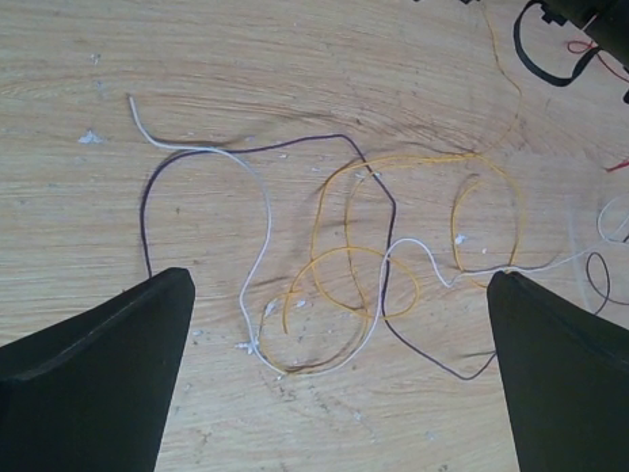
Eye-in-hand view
- Which would the camera see as farther away: the spot at pixel column 197, row 228 or the spot at pixel column 381, row 337?
- the spot at pixel column 381, row 337
- What's the camera depth reading for the spot at pixel column 236, row 434 (inches)?
- ~14.0 in
- between the spot at pixel column 317, row 436 and the spot at pixel column 544, row 373 which is further from camera
- the spot at pixel column 317, row 436
- depth check: the spot at pixel column 340, row 373 vs the spot at pixel column 57, row 295, which is farther
- the spot at pixel column 340, row 373
- Could you tell me how far apart the spot at pixel column 57, row 295 and the spot at pixel column 381, row 337 really are (inches)?
- ~9.2 in
